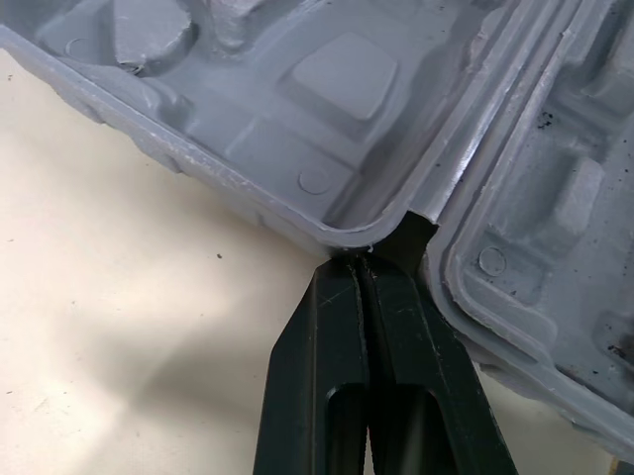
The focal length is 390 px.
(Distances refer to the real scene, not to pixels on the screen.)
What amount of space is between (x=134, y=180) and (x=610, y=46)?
0.15 m

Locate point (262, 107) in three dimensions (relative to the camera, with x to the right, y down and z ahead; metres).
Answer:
(-0.015, -0.036, 0.108)

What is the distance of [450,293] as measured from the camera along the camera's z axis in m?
0.08

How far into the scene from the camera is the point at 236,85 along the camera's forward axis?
0.11 m

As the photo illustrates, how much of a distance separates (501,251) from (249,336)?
0.226ft

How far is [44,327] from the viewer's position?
9.2 centimetres

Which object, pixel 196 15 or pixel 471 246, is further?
pixel 196 15

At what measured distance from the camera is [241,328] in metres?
0.10

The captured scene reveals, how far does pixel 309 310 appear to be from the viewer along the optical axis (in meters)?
0.07

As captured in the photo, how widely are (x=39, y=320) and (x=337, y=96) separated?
0.10m

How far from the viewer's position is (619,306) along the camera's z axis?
0.347 feet

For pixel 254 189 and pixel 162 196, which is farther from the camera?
pixel 162 196

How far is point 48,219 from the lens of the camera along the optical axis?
0.326 feet

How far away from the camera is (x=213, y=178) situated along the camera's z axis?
0.09m

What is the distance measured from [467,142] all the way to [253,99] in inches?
2.30

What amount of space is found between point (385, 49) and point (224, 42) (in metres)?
0.05

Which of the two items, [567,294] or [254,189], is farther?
[567,294]

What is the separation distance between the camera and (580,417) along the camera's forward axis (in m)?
0.08

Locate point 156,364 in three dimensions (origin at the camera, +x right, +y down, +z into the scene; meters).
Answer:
(-0.038, 0.031, 0.093)

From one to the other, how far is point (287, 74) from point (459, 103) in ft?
0.16

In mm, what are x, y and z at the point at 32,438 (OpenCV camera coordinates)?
(-62, 45, 85)
